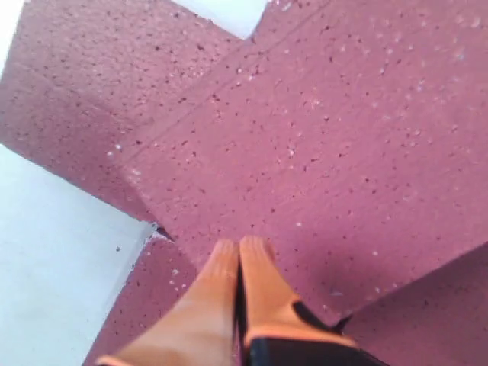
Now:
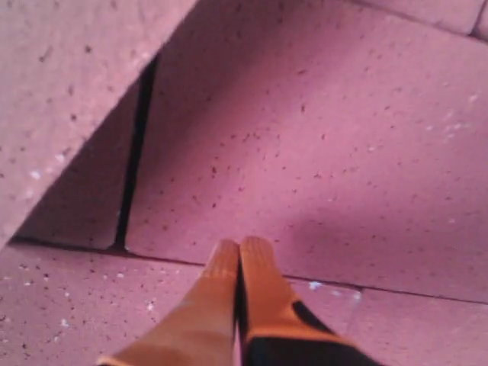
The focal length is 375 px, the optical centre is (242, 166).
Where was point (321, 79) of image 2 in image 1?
out of view
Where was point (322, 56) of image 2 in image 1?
out of view
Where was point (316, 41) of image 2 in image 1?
out of view
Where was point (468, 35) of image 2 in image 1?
out of view
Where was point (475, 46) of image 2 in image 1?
out of view
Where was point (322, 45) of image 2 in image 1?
out of view
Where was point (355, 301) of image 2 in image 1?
out of view
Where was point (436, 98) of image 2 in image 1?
out of view
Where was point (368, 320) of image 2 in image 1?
out of view
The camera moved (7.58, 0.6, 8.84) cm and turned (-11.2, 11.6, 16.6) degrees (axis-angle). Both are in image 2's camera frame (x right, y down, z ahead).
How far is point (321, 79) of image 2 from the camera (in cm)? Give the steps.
Match in image 1: out of view, so can't triangulate
Depth by eye ≈ 14.2 cm
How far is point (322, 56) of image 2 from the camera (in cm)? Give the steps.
Match in image 1: out of view, so can't triangulate
Depth by eye ≈ 13.9 cm
